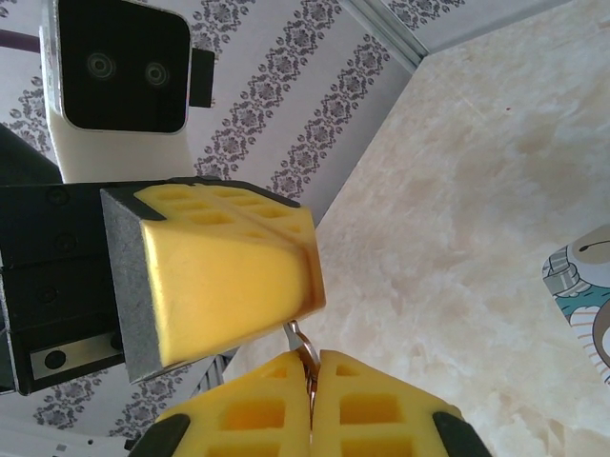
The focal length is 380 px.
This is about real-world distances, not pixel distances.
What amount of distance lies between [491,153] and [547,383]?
0.255 m

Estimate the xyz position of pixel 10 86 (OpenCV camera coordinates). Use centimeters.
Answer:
(-44.2, -22.0, 55.8)

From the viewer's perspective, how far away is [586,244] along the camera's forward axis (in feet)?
0.670

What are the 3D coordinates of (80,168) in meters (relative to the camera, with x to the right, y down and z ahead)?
(-0.080, -0.023, 0.132)

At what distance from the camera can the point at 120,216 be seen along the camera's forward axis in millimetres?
96

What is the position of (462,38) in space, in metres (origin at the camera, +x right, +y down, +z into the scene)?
(0.273, -0.336, 0.643)

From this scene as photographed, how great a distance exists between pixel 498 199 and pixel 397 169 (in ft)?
0.683

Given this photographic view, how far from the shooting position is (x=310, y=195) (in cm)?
75.7

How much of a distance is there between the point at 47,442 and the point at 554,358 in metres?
0.457

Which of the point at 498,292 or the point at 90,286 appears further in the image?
the point at 498,292

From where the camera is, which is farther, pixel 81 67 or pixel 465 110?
pixel 465 110

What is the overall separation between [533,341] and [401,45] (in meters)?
0.649

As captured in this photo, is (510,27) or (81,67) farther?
(510,27)

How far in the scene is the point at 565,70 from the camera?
1.274 feet

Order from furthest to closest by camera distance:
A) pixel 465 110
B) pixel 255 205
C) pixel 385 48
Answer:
pixel 385 48
pixel 465 110
pixel 255 205

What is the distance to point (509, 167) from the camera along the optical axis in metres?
0.383

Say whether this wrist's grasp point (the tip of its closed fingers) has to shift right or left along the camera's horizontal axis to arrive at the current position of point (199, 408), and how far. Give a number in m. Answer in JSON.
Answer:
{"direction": "left", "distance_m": 0.019}

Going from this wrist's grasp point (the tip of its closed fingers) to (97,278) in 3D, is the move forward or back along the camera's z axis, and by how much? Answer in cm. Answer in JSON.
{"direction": "forward", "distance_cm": 3.3}

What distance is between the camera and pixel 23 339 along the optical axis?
4.64 inches

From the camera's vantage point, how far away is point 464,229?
1.275 feet

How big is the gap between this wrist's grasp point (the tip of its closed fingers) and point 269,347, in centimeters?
52.8

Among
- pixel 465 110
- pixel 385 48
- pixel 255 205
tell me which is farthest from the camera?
pixel 385 48

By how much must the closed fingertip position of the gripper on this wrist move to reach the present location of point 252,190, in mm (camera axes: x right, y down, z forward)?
(-19, -50, 35)

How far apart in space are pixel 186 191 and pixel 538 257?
298 millimetres

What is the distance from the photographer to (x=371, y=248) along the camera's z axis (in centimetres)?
51.3

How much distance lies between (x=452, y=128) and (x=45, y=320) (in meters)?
0.507

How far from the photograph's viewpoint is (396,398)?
6.9 centimetres
